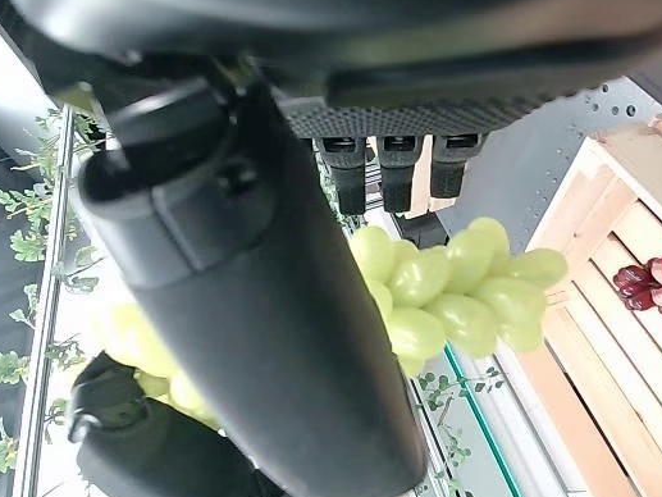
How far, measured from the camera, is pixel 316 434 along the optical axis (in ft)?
0.264

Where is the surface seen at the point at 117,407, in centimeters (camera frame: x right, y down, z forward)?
(-9.0, 6.7, 16.8)

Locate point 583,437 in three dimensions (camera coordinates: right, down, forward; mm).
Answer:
(374, 280, 556)

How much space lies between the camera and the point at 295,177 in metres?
0.062

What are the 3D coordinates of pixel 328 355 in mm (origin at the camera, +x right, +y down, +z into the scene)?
(-1, 20, 71)

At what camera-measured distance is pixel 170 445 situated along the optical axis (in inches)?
6.56

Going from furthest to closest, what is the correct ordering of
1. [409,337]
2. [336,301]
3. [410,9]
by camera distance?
[409,337] > [336,301] > [410,9]

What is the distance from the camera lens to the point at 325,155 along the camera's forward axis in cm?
14.4

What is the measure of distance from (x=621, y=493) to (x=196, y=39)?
0.727 meters

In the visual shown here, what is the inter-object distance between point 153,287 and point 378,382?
0.048m

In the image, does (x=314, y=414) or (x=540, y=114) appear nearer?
(x=314, y=414)

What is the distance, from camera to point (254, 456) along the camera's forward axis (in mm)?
89

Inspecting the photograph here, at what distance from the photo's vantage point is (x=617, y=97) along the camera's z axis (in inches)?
18.56

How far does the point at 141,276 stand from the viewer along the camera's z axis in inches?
2.42

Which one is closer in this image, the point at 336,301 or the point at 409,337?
the point at 336,301

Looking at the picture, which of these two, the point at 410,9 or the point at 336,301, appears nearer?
the point at 410,9

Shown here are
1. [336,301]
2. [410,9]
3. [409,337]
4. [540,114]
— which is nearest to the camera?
[410,9]

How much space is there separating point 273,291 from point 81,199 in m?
0.031

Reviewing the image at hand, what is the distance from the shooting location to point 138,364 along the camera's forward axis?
0.159 meters

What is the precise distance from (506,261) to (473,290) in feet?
0.074

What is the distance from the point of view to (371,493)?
103mm

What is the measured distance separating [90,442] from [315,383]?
0.429 feet

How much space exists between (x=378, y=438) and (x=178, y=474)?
0.369 ft
